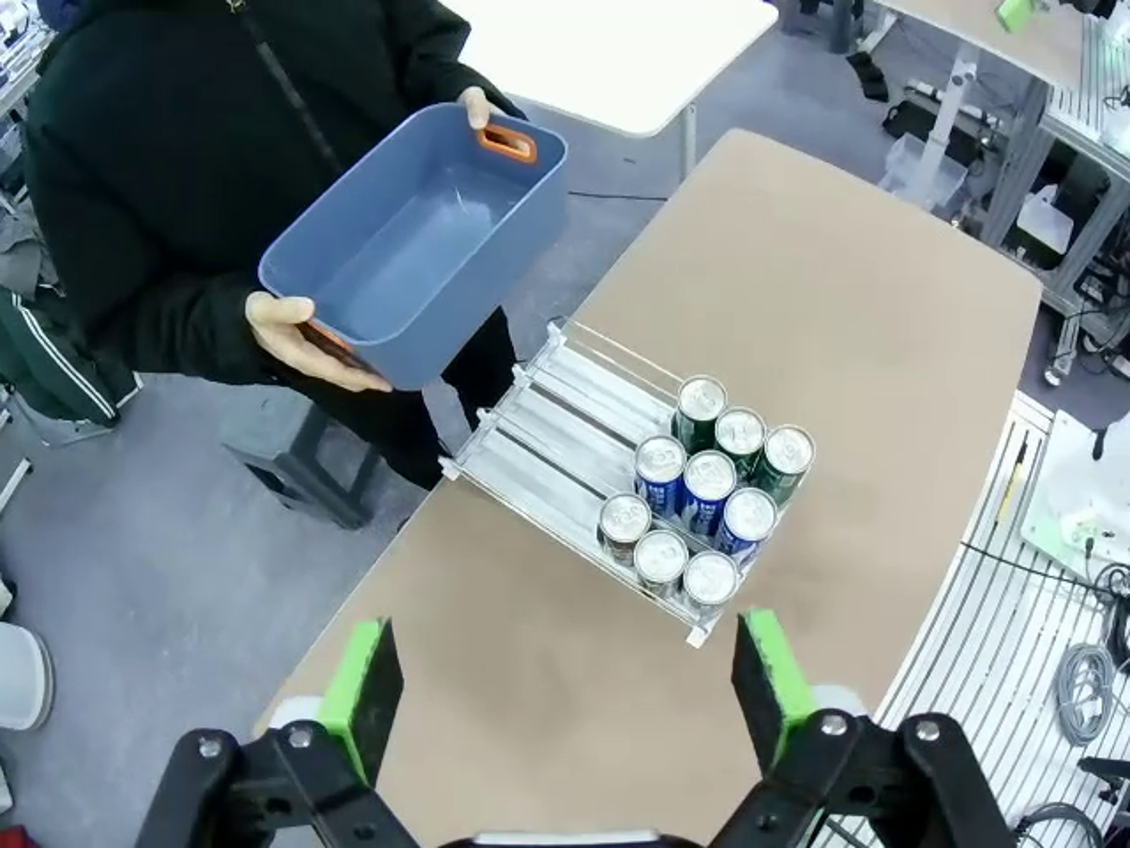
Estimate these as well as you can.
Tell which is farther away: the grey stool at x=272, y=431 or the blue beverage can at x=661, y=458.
The grey stool.
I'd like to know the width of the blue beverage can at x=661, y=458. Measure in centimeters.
4.5 cm.
